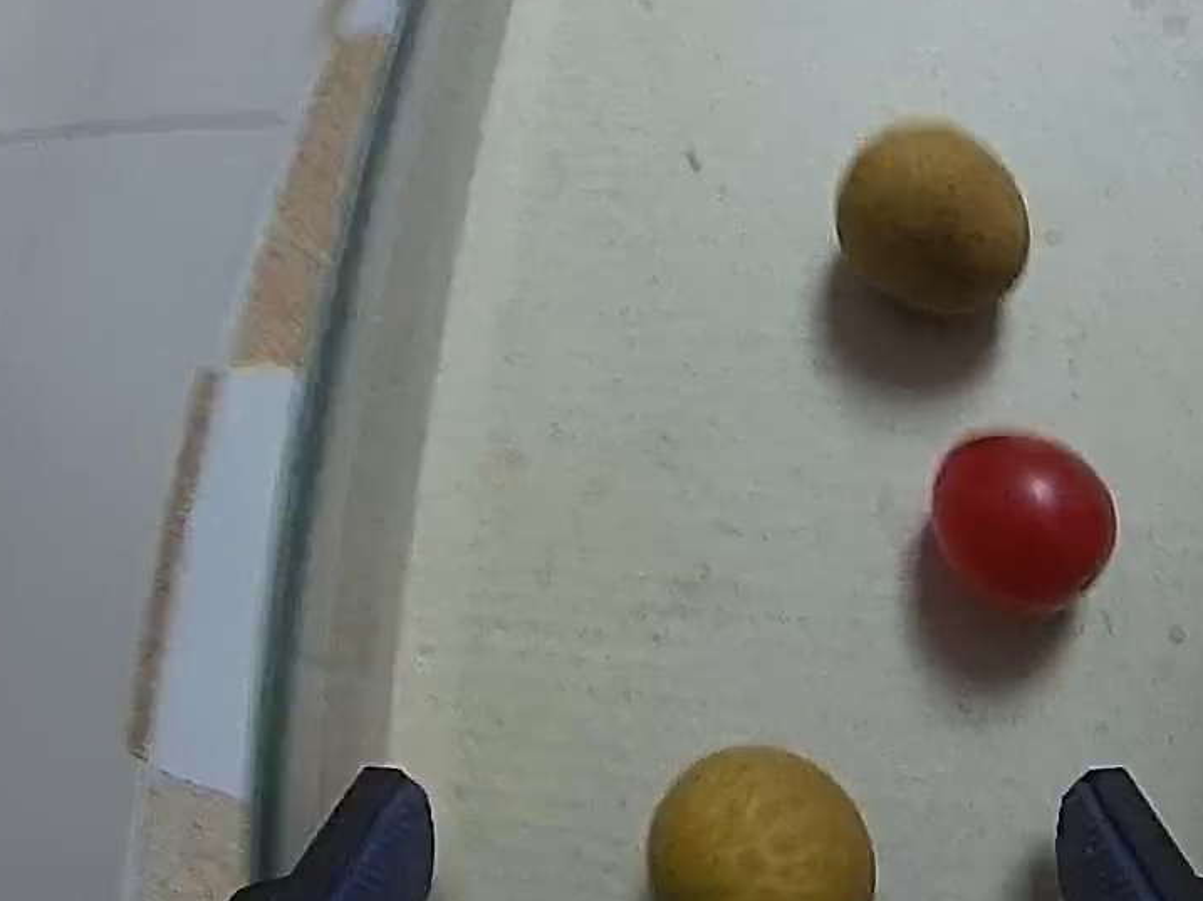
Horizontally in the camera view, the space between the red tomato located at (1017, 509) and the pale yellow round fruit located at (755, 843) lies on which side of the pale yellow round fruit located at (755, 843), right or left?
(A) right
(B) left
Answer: (A)
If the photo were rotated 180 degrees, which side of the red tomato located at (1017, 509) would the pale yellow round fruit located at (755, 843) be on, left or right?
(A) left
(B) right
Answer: (B)
